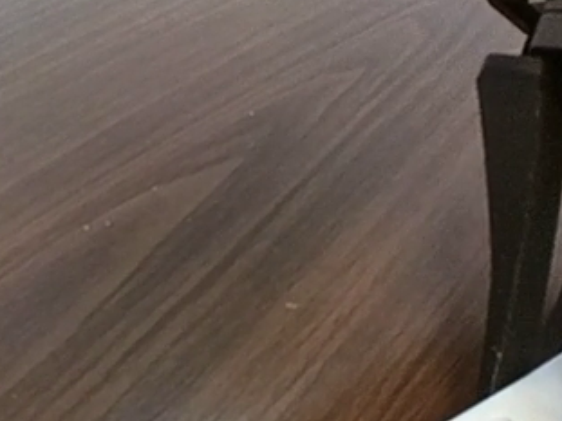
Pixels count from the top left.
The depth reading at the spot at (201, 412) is 13.5 centimetres.
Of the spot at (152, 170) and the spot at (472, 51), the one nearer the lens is the spot at (152, 170).
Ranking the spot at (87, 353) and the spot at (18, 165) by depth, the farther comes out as the spot at (18, 165).
